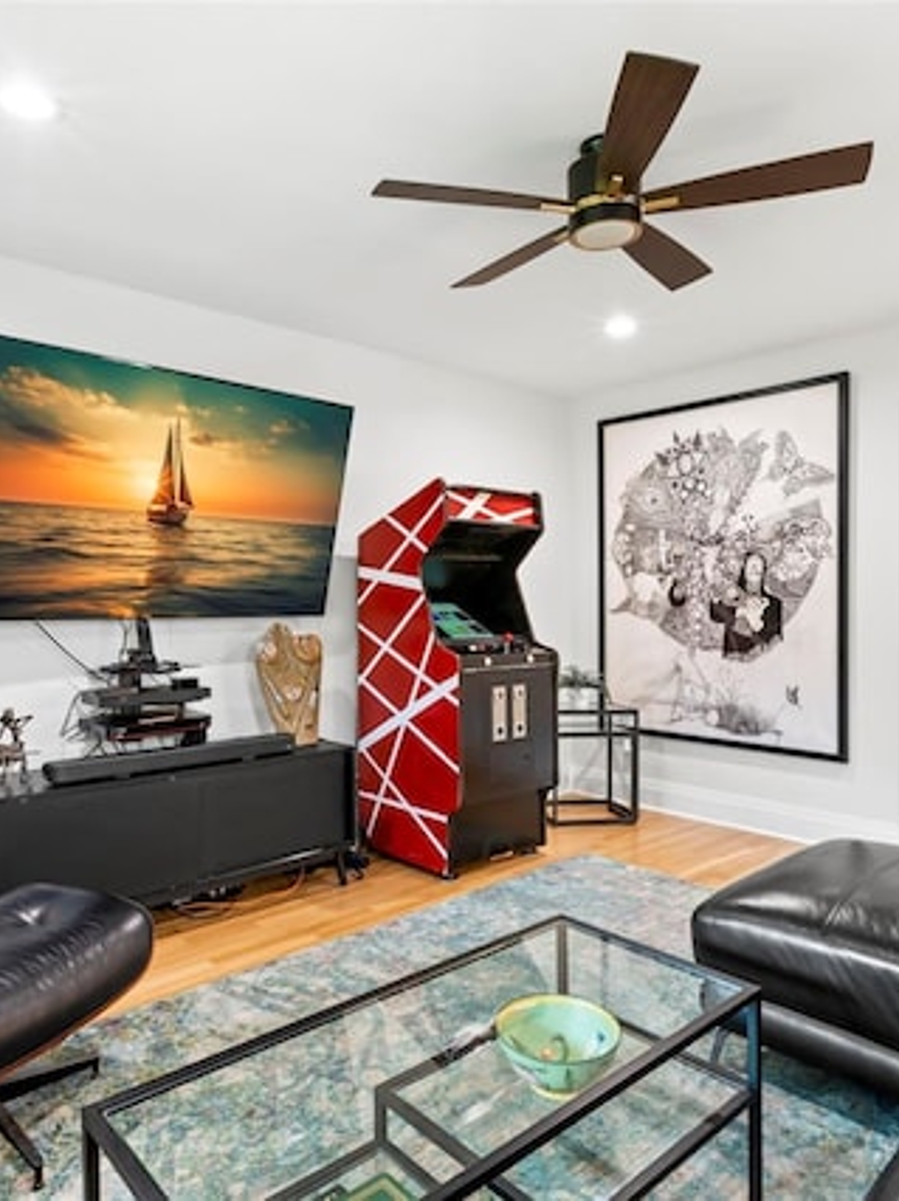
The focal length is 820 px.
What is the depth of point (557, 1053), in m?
1.666
